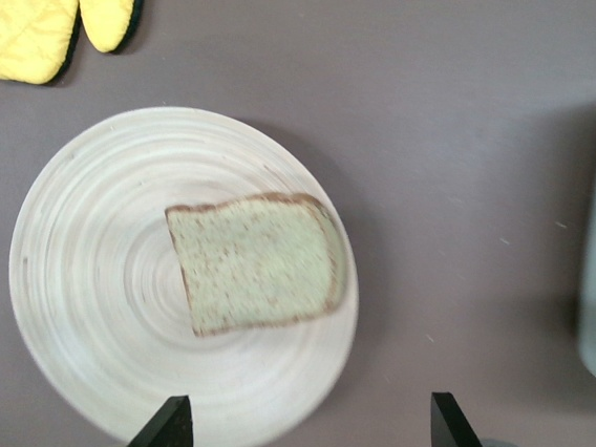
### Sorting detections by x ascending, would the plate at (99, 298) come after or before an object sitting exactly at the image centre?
Before

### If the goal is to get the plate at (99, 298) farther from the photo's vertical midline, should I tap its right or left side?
Right

